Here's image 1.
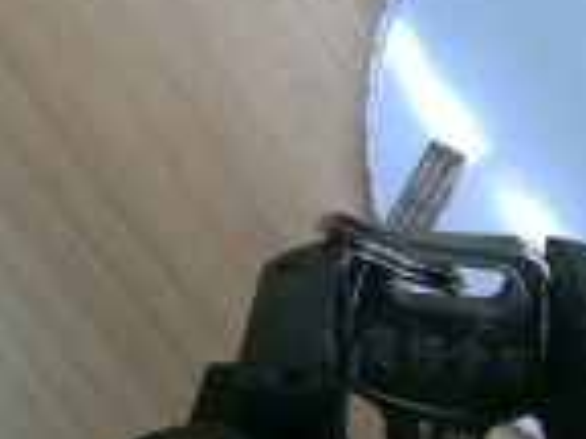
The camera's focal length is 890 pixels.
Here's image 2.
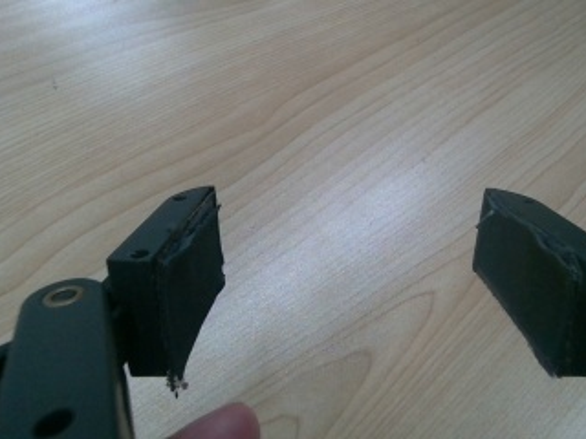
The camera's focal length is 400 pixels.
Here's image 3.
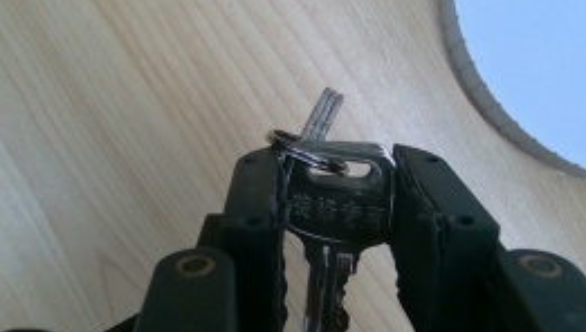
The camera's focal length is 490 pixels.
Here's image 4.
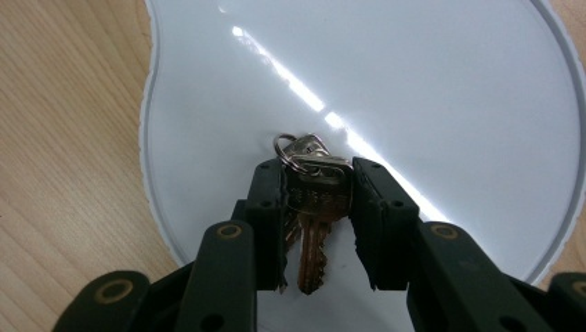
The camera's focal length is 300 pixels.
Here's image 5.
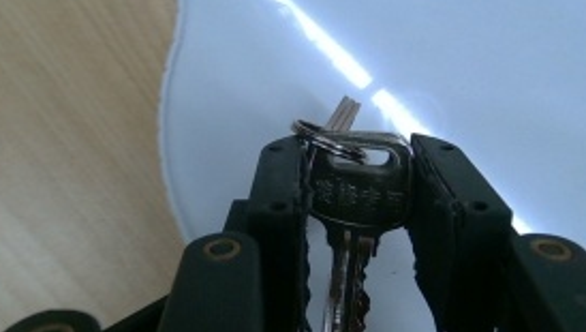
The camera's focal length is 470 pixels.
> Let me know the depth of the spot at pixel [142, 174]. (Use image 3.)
around 21.0 centimetres
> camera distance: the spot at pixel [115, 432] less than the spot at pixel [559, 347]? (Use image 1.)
no
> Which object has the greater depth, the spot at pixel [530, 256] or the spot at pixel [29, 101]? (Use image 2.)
the spot at pixel [29, 101]
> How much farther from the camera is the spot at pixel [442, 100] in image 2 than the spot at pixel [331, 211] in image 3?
12.8 centimetres
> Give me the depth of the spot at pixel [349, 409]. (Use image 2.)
around 14.8 centimetres
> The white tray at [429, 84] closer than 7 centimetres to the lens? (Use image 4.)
no
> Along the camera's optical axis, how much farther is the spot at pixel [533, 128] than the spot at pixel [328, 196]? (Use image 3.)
around 9.7 centimetres
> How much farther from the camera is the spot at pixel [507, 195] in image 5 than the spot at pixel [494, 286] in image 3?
7.9 centimetres
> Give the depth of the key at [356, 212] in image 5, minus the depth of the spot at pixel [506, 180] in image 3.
-11.2 centimetres
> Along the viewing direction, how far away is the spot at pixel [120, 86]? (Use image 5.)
around 17.3 centimetres
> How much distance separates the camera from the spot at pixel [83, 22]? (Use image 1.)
around 22.5 centimetres
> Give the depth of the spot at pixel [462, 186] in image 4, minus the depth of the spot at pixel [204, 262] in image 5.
4.7 centimetres
